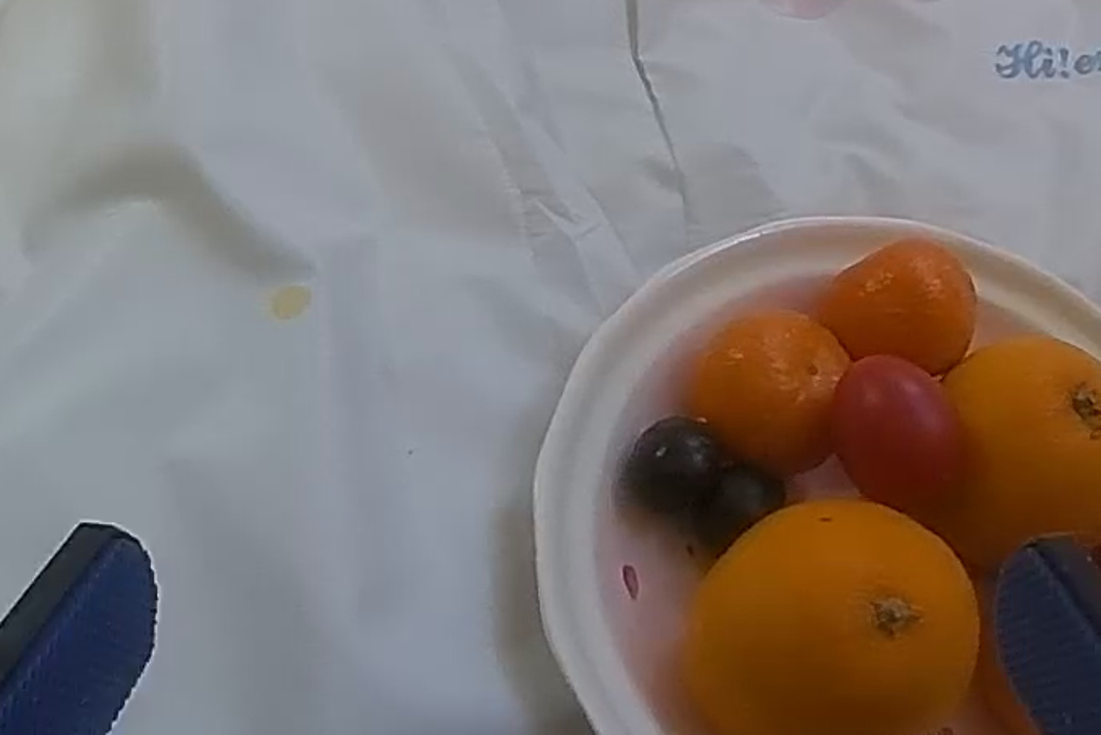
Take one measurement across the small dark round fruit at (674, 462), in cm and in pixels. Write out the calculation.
Physical span: about 2.5 cm
Opposite edges: (642, 508), (702, 424)
Span in the image = sqrt((702 - 642)^2 + (508 - 424)^2) = 103 px
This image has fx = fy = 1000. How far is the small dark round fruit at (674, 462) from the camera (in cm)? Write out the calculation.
Distance = focal length * physical span / span in the image = 1000 * 2.5 / 103 = 24.3 cm
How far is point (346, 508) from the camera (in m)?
0.22
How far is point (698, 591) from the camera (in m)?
0.21
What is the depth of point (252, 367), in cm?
23.5
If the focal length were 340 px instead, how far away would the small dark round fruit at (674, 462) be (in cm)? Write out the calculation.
Distance = focal length * physical span / span in the image = 340 * 2.5 / 103 = 8.3 cm
